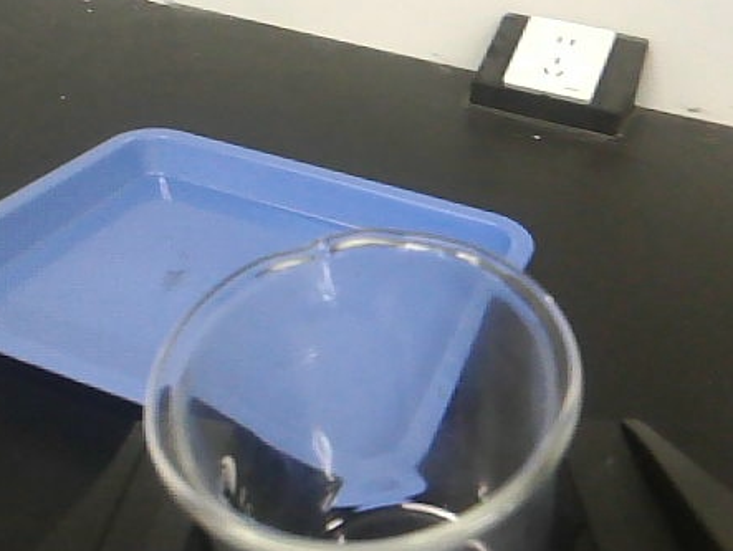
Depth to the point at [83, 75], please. 80.3 cm
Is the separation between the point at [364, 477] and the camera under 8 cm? nope
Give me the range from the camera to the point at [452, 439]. 13.3 cm
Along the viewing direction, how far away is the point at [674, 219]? 63.7 cm
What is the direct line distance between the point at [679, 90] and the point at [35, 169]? 59.1 cm
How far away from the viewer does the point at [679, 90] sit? 80.0 cm
